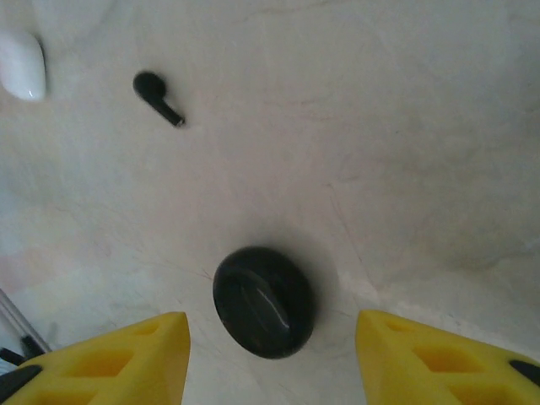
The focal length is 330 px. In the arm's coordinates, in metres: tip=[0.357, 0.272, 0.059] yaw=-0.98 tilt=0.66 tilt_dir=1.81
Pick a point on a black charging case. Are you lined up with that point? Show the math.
Black charging case: at (263, 300)
Going straight down, the gripper lands at: (341, 269)
Offset right in the image ≈ -0.024 m
Offset up in the image ≈ -0.013 m
Image right, in the arm's axes = (cos(yaw), sin(yaw)) = (cos(-0.98), sin(-0.98)) = (0.557, -0.830)
Image up, in the arm's axes = (-sin(yaw), cos(yaw)) = (0.830, 0.557)
Move = offset right · image right + offset up · image up = -0.024 · (0.557, -0.830) + (-0.013) · (0.830, 0.557) = (-0.024, 0.013) m
Target = tip + move = (0.357, 0.272) + (-0.024, 0.013) = (0.333, 0.285) m
Distance to move = √((-0.024)² + 0.013²) = 0.027 m
Lined up (within 0.02 m)? 0.027 ≥ 0.02, so no
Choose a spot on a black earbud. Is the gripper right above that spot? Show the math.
Black earbud: at (158, 96)
Going straight down, the gripper lands at: (341, 269)
Offset right in the image ≈ -0.092 m
Offset up in the image ≈ 0.069 m
Image right, in the arm's axes = (cos(yaw), sin(yaw)) = (cos(-0.98), sin(-0.98)) = (0.557, -0.830)
Image up, in the arm's axes = (-sin(yaw), cos(yaw)) = (0.830, 0.557)
Move = offset right · image right + offset up · image up = -0.092 · (0.557, -0.830) + 0.069 · (0.830, 0.557) = (0.006, 0.115) m
Target = tip + move = (0.357, 0.272) + (0.006, 0.115) = (0.363, 0.387) m
Distance to move = √(0.006² + 0.115²) = 0.115 m
Lined up (within 0.02 m)? 0.115 ≥ 0.02, so no
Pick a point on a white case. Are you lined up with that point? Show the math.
White case: at (21, 64)
Going straight down, the gripper lands at: (341, 269)
Offset right in the image ≈ -0.225 m
Offset up in the image ≈ 0.098 m
Image right, in the arm's axes = (cos(yaw), sin(yaw)) = (cos(-0.98), sin(-0.98)) = (0.557, -0.830)
Image up, in the arm's axes = (-sin(yaw), cos(yaw)) = (0.830, 0.557)
Move = offset right · image right + offset up · image up = -0.225 · (0.557, -0.830) + 0.098 · (0.830, 0.557) = (-0.044, 0.241) m
Target = tip + move = (0.357, 0.272) + (-0.044, 0.241) = (0.313, 0.513) m
Distance to move = √((-0.044)² + 0.241²) = 0.245 m
Lined up (within 0.02 m)? 0.245 ≥ 0.02, so no
